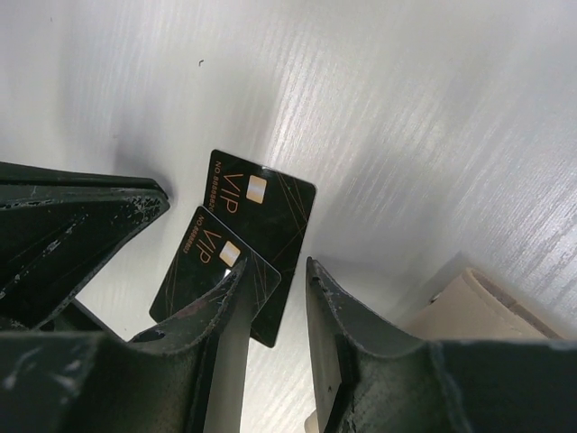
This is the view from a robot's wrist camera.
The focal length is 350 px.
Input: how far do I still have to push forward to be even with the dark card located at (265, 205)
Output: 2.3 cm.
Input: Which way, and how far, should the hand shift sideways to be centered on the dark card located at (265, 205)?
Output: 0.6 cm to the left.
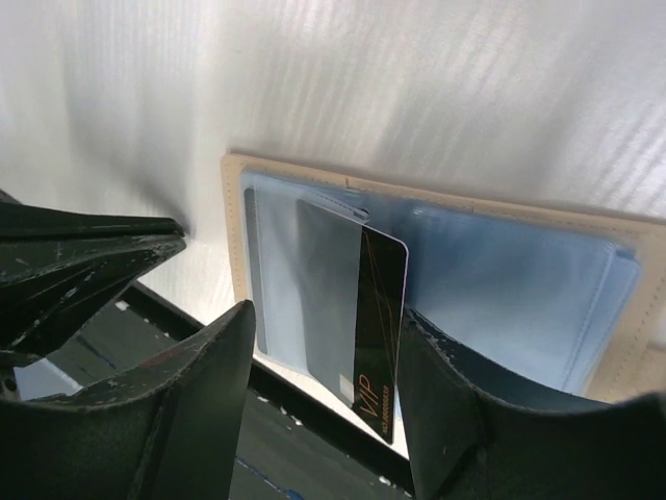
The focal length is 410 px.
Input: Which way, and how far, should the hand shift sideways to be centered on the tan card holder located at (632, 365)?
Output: 10.2 cm to the right.
